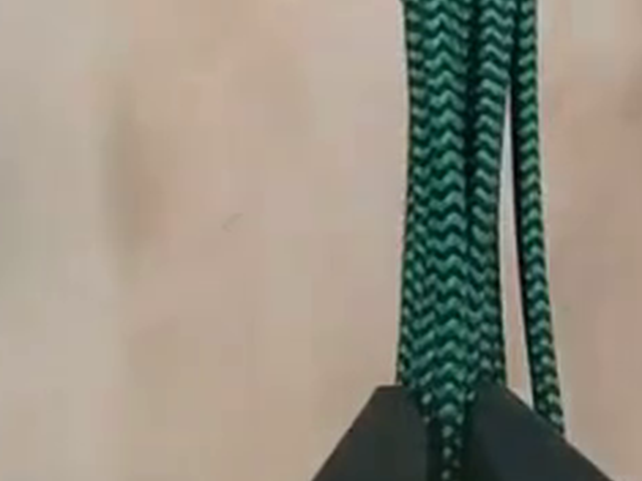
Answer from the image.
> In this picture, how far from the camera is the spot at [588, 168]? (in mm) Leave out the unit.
201
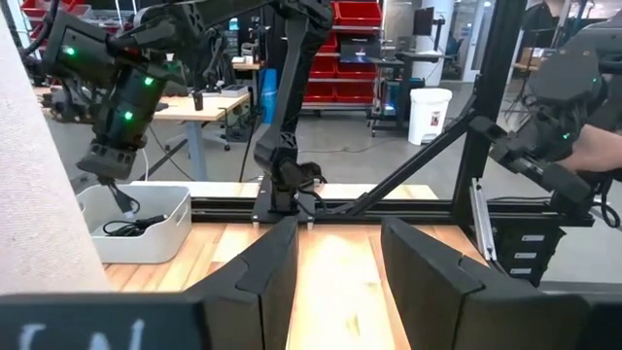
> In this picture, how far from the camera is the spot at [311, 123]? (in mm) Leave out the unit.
4285
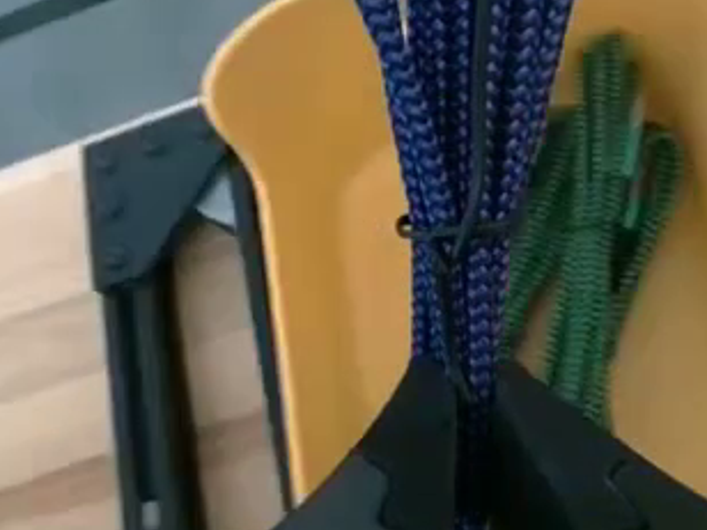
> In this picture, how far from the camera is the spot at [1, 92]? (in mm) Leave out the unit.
1614
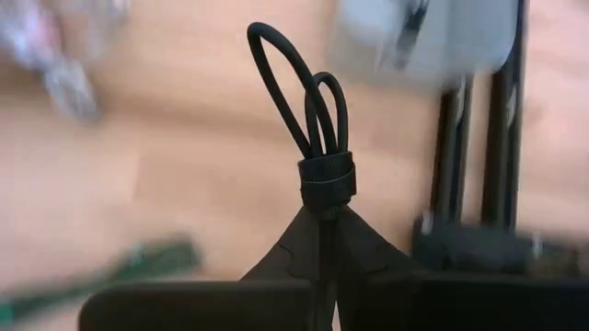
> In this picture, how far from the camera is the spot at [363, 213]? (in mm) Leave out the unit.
274
